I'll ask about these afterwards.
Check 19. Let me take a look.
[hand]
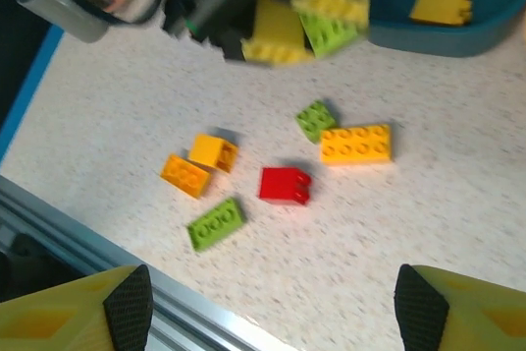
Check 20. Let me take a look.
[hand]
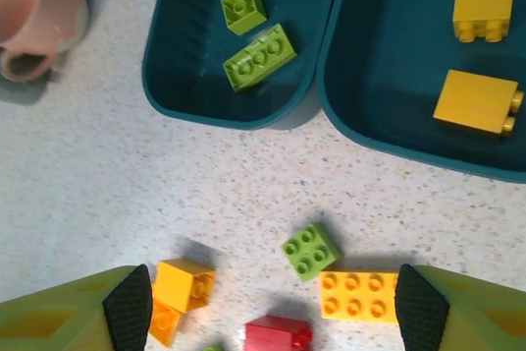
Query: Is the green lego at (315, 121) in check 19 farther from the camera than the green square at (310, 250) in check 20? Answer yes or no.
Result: Yes.
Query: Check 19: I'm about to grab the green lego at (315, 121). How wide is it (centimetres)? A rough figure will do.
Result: 3 cm.
